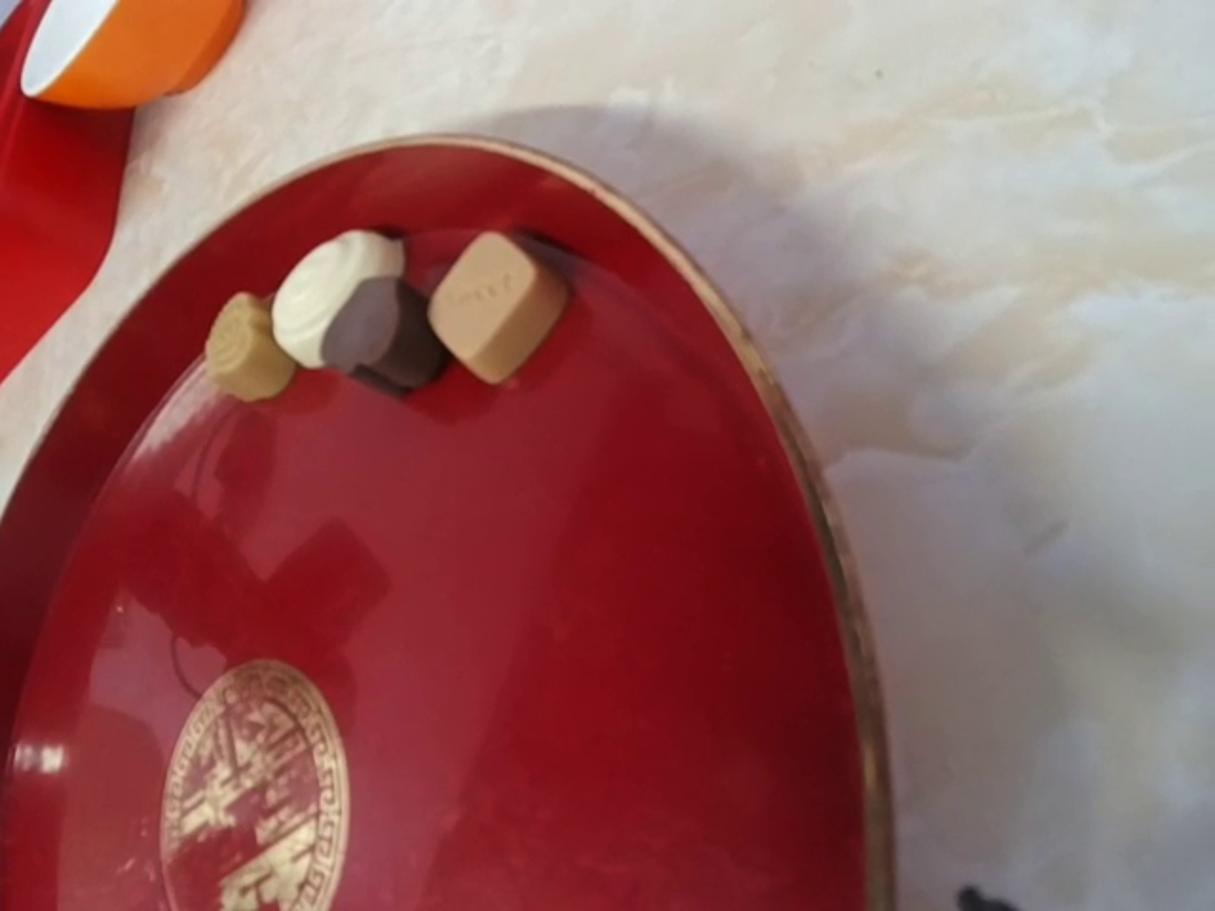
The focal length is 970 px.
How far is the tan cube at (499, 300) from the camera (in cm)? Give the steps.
Real size ≈ 2.5 cm
Edges: (456, 357), (532, 258)
Size in the image = sqrt((532 - 456)^2 + (357 - 258)^2) = 125 px
Distance = focal length * real size / size in the image = 970 * 2.5 / 125 = 19.4 cm
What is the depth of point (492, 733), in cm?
16.5
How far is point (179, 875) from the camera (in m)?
0.206
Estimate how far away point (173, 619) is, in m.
0.242
